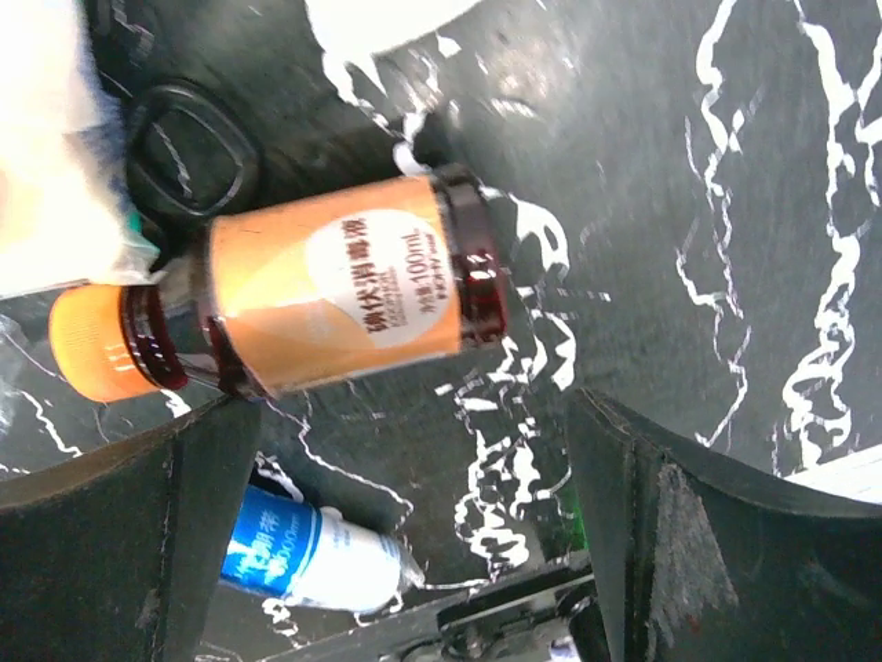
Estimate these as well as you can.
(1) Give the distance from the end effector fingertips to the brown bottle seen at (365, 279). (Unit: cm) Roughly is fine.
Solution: 5
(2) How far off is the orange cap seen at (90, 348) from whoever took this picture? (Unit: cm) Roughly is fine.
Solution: 12
